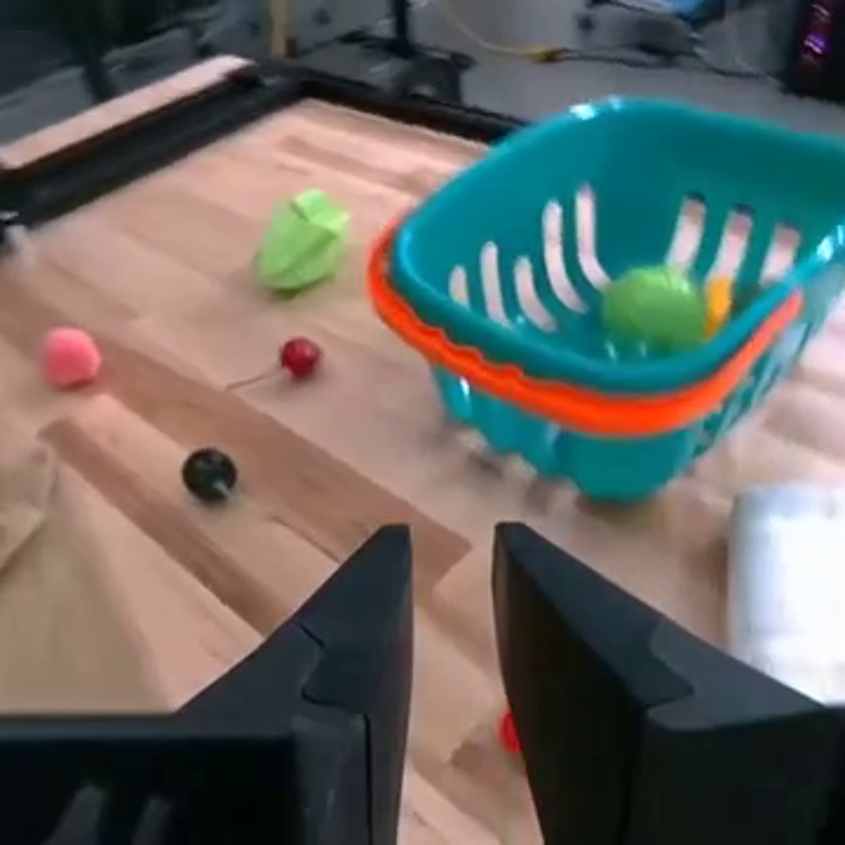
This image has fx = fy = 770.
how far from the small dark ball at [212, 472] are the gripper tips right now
255 mm.

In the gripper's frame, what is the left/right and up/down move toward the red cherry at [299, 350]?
Left: 59 mm and down: 52 mm.

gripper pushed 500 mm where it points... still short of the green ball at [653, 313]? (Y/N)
N.

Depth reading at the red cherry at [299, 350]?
408 mm.

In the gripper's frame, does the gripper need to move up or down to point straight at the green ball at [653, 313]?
Down.

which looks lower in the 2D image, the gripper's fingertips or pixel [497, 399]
The gripper's fingertips.

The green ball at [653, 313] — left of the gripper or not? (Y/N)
N.

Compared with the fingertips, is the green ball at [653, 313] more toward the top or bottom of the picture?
Top.

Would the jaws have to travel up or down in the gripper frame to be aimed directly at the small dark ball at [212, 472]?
Down.

